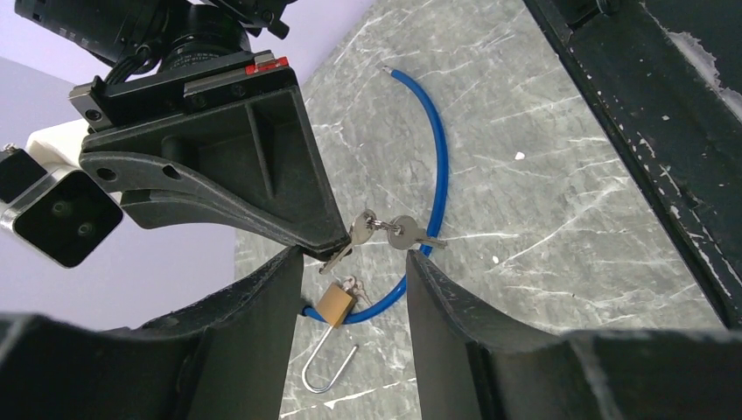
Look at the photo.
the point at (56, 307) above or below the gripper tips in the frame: below
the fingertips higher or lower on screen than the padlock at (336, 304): higher
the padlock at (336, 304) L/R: left
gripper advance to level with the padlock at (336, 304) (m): 0.142
